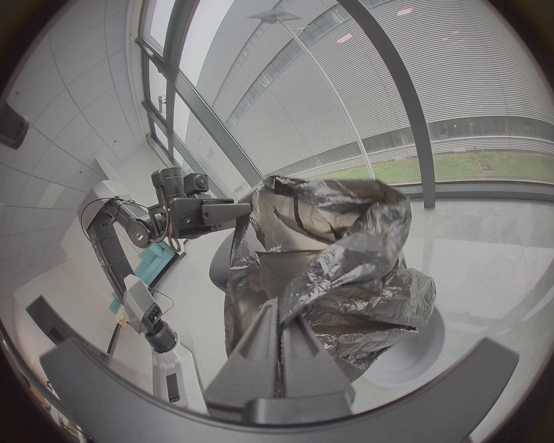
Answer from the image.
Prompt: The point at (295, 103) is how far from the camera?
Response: 791 mm.

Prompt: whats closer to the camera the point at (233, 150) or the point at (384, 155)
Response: The point at (384, 155).

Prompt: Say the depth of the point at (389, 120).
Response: 558 mm.

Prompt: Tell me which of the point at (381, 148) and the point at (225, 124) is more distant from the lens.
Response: The point at (225, 124).

